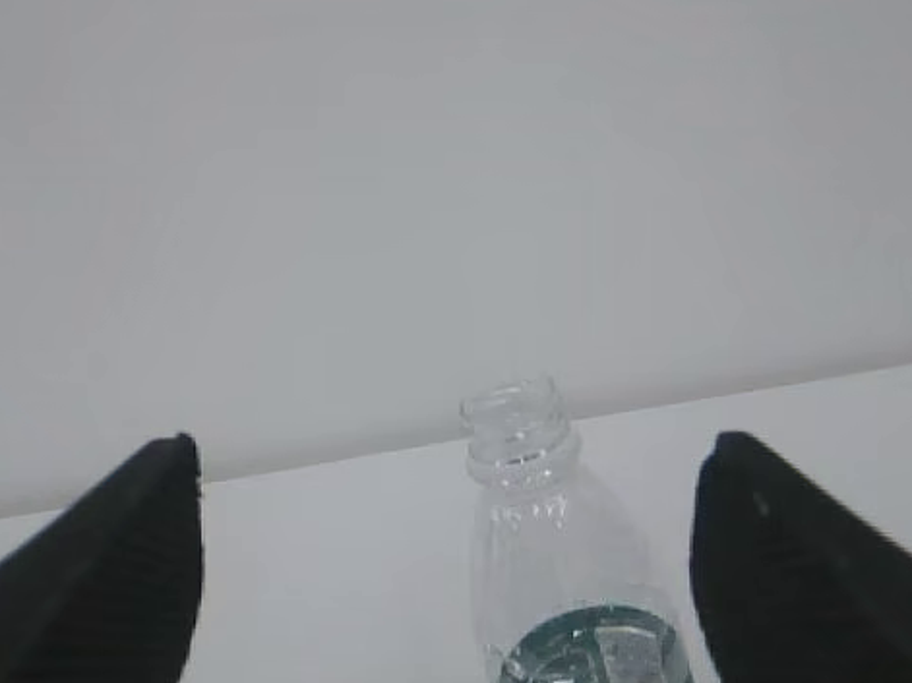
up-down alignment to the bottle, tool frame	13.3 cm down
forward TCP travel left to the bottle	10.0 cm
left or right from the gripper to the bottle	right
